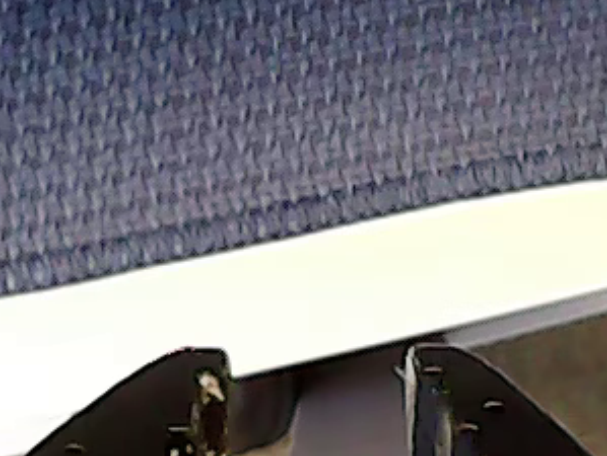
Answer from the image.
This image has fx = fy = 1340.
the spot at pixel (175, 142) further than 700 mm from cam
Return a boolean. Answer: false
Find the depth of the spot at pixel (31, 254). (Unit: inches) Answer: The camera is 14.6 in from the spot at pixel (31, 254).
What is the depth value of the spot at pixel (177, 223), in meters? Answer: The camera is 0.366 m from the spot at pixel (177, 223).
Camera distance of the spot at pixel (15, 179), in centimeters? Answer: The camera is 36.7 cm from the spot at pixel (15, 179).
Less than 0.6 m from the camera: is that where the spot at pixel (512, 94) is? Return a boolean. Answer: true
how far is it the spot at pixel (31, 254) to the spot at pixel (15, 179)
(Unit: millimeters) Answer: About 21 mm, straight-line.
